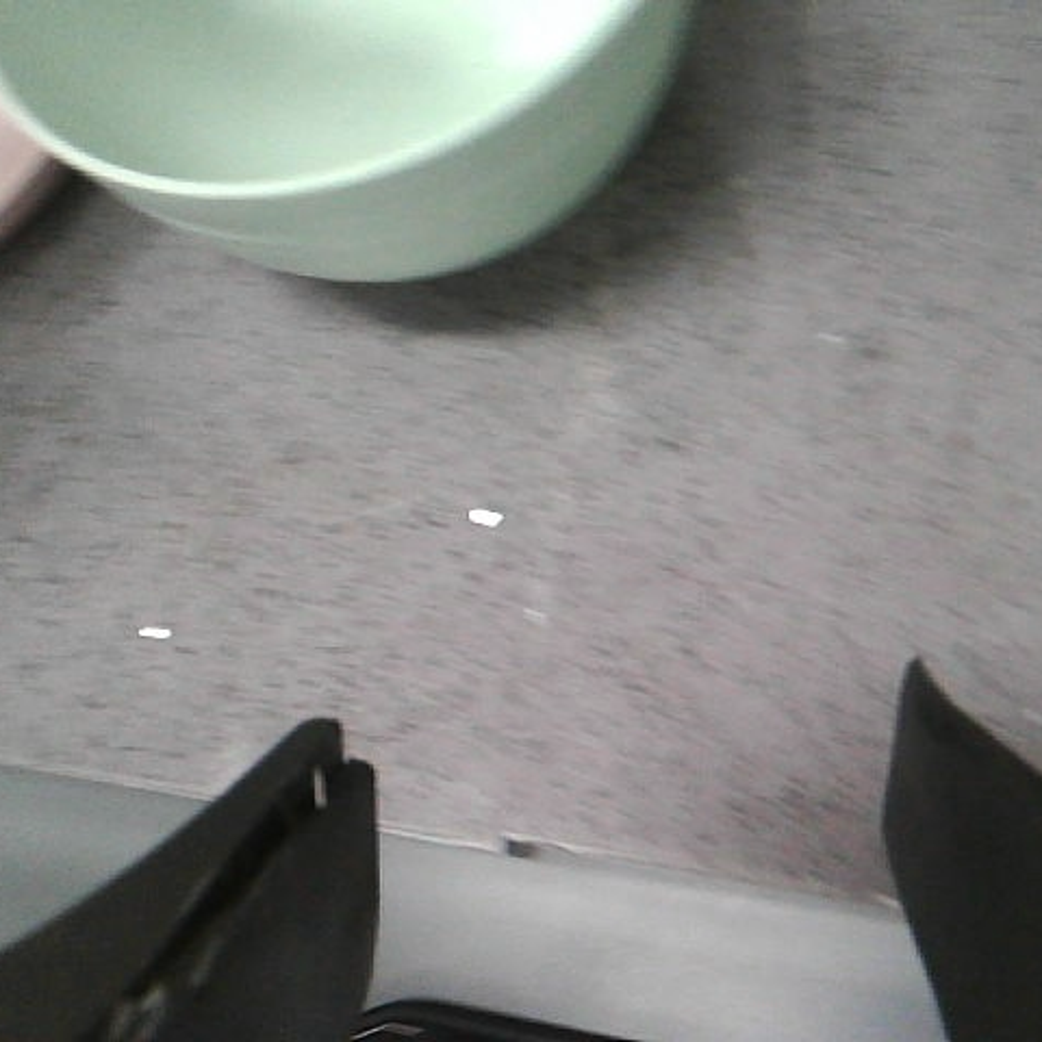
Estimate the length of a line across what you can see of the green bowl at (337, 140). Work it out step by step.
Actual size ≈ 14.6 cm
Opposite edges: (37, 140), (632, 140)
Size in pixels = 632 − 37 = 595 px
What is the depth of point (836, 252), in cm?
31.7
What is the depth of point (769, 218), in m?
0.326
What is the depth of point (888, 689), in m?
0.268
